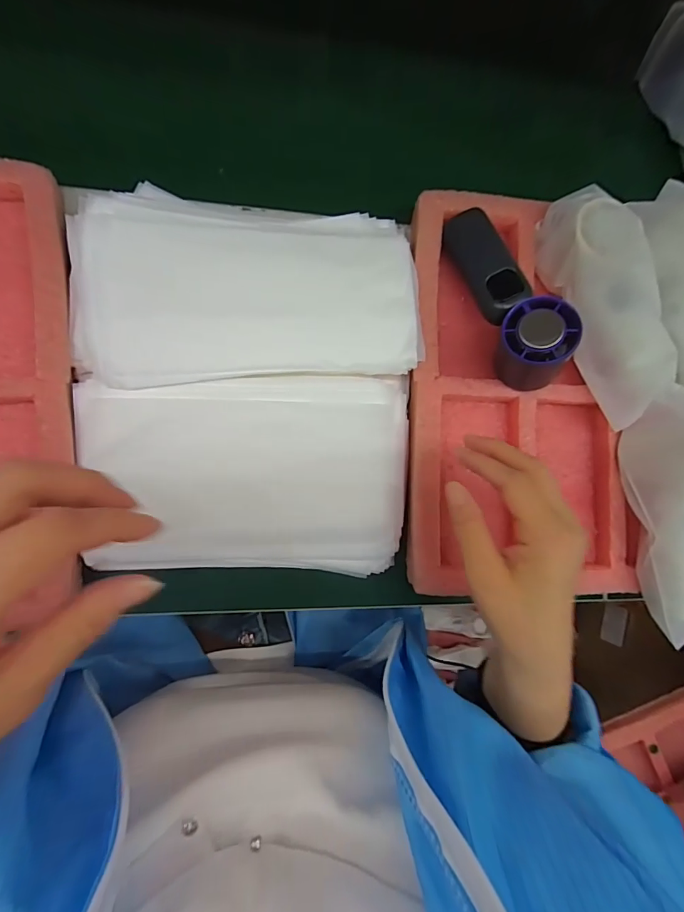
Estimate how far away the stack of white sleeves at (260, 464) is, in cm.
32.1
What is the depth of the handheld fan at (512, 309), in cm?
32.9
